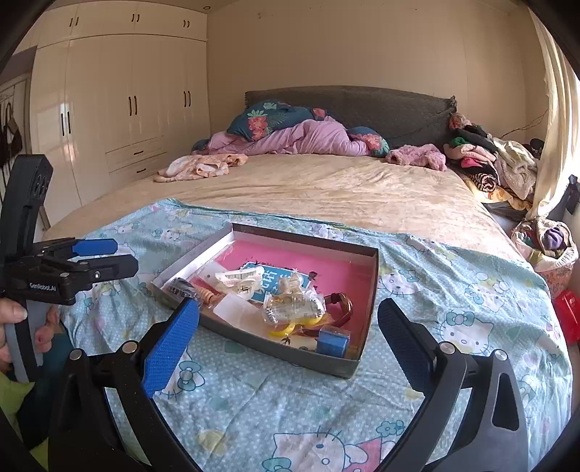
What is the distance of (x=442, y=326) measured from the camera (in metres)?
0.232

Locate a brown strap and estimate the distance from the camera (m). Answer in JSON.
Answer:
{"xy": [339, 301], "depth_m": 0.289}

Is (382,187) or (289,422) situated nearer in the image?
(289,422)

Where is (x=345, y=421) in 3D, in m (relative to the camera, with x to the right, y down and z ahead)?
(0.057, 0.182, 0.160)

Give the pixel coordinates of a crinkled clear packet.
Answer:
(290, 307)

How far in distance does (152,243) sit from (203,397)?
38.1cm

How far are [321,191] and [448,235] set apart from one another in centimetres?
42.7

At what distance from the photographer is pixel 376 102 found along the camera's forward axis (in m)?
1.624

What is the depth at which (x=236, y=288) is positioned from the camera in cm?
30.4

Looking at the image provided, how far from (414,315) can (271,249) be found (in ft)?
0.932

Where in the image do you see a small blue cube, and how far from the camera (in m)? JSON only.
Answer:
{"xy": [334, 341], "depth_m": 0.200}

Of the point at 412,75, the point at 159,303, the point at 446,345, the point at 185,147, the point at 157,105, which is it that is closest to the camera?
the point at 446,345

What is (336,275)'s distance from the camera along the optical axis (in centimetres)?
36.0

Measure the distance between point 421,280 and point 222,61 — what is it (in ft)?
10.495

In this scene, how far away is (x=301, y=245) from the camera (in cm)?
41.7

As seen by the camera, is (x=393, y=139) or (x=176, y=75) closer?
(x=393, y=139)

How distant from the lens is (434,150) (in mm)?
1284

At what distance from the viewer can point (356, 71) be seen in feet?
5.538

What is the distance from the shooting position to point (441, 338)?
21.7cm

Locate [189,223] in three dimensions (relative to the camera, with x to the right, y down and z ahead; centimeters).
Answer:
(-26.0, -3.9, 54.7)
